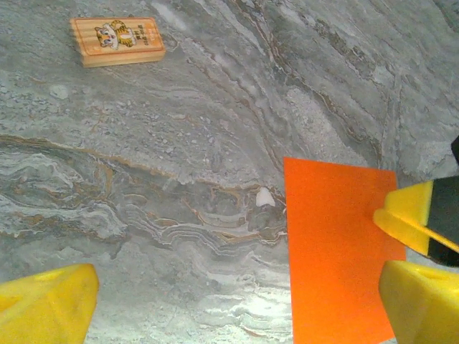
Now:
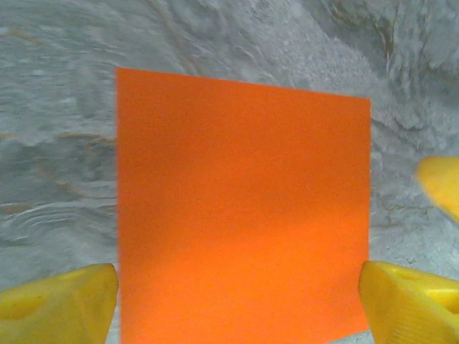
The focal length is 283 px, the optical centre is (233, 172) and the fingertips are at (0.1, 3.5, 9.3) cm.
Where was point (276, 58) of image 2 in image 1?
[316, 153]
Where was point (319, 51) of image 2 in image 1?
[340, 153]
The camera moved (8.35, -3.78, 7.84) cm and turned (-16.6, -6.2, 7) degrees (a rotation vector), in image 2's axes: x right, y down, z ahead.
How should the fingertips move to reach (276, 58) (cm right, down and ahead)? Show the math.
In image 1: (316, 153)
Lens distortion: small
Without the rotation = (316, 153) rotated by (16.6, 6.2, -7) degrees = (349, 50)
Shift in x = 349 - 276 = 73 px
Pixels from centre = 349 - 233 = 116 px
Depth = (focal length · move right - pixels from centre · move ahead) / shift = (283 · 8.35 - 116 · 7.84) / 73 = (2363.05 - 909.44) / 73 = 1453.61 / 73 = 19.9 cm
Right of the camera = (x - centre x) · depth / focal length = (276 - 233) · 19.9 / 283 = 3.0 cm
Down from the camera = (y - centre y) · depth / focal length = (58 - 172) · 19.9 / 283 = -8.0 cm
From the fingertips = (right, down, depth) - fingertips = (3.0, -8.0, 19.9) - (0.1, 3.5, 9.3) = (2.9, -11.5, 10.6) cm
Between the fingers? no
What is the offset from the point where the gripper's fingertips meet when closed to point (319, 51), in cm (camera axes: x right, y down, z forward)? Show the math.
In image 1: (340, 153)
Lens distortion: small
Without the rotation = (340, 153) rotated by (16.6, 6.2, -7) degrees = (377, 46)
Shift in x = 377 - 319 = 58 px
Pixels from centre = 377 - 233 = 144 px
Depth = (focal length · move right - pixels from centre · move ahead) / shift = (283 · 8.35 - 144 · 7.84) / 58 = (2363.05 - 1128.96) / 58 = 1234.09 / 58 = 21.3 cm
Right of the camera ≈ 6.6 cm
Down from the camera ≈ -9.1 cm
From the fingertips = (right, down, depth) - fingertips = (6.6, -9.1, 21.3) - (0.1, 3.5, 9.3) = (6.5, -12.6, 12.0) cm
Between the fingers? no
